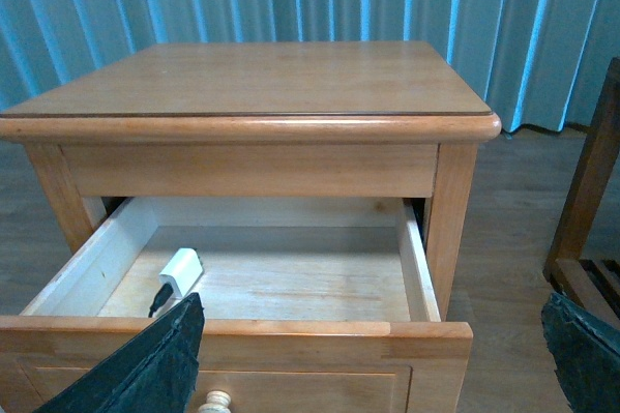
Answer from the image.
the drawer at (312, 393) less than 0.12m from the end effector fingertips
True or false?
False.
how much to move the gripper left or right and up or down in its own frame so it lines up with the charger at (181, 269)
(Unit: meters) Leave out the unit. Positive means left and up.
[0.172, -0.209]
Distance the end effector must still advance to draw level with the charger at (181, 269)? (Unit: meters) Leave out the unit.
0.278
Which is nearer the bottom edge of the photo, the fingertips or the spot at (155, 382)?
The spot at (155, 382).
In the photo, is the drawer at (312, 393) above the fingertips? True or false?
False.
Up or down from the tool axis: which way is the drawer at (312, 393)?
down
